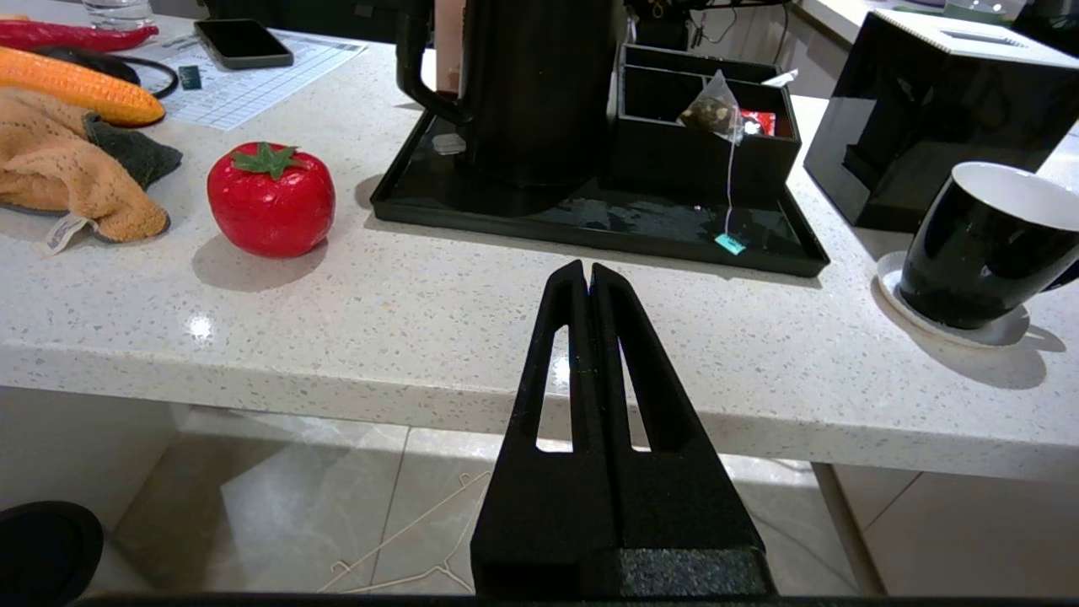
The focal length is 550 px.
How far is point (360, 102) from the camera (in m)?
0.586
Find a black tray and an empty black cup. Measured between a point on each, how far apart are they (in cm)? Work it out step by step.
Black tray: pixel (590, 222), depth ≈ 44.7 cm
Empty black cup: pixel (982, 245), depth ≈ 36.0 cm
Offset across the image ≈ 25.5 cm
Depth offset = 44.7 - 36.0 = 8.7 cm
Straight-line distance = √(offset across the image² + depth offset²) = √(25.5² + 8.7²) = 26.9 cm
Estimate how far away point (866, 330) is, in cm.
38.8
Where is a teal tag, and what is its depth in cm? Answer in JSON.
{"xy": [731, 245], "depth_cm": 43.3}
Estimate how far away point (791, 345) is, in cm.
37.0
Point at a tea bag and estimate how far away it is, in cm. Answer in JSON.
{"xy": [710, 114], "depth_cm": 49.0}
